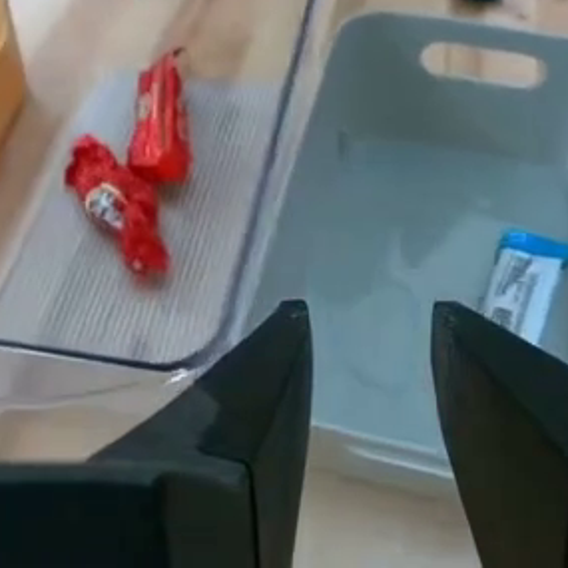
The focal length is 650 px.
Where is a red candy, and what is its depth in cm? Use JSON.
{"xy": [116, 196], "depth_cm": 30.5}
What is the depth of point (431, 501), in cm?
25.3
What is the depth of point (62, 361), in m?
0.180
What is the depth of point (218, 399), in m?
0.070
